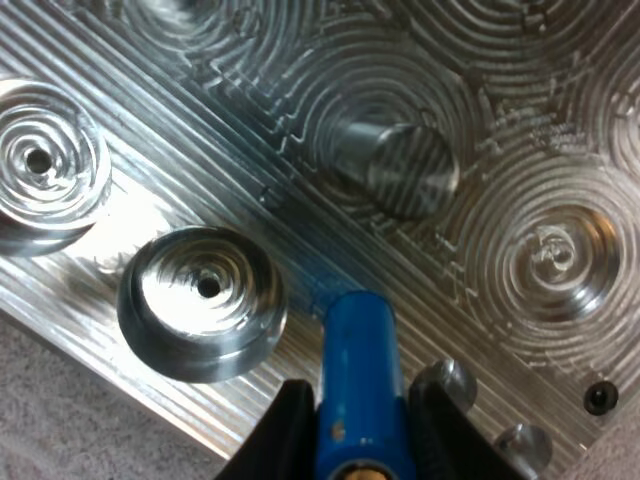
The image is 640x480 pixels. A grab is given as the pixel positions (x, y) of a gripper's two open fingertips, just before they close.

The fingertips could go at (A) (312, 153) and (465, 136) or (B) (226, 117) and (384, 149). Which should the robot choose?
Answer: A

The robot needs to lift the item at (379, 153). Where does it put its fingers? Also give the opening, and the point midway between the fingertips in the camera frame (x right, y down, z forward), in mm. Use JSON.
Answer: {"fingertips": [[347, 238], [436, 79]], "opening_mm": 41, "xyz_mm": [14, -20, 140]}

